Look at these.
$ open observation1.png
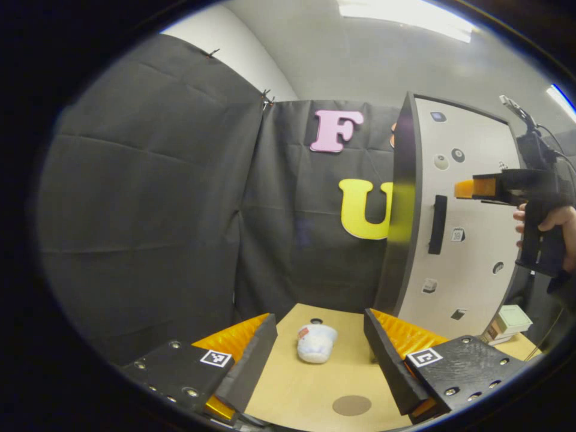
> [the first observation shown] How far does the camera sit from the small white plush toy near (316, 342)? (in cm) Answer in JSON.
{"answer_cm": 48.2}
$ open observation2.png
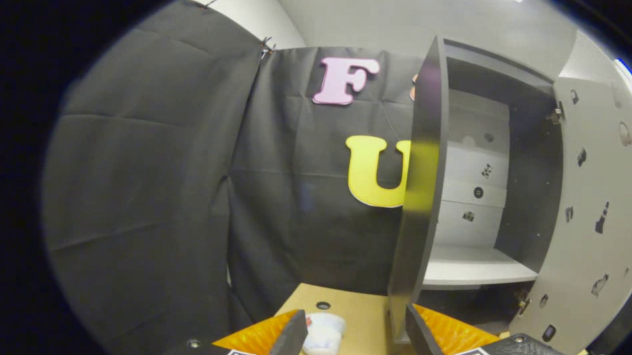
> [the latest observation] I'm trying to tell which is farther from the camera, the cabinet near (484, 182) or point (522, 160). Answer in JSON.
{"answer": "cabinet near (484, 182)"}
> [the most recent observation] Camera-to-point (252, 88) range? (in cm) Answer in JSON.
{"answer_cm": 101.2}
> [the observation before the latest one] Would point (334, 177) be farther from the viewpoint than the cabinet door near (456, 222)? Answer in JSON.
{"answer": true}
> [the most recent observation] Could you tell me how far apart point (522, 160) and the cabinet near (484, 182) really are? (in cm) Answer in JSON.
{"answer_cm": 17.4}
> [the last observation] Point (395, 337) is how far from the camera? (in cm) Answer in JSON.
{"answer_cm": 35.6}
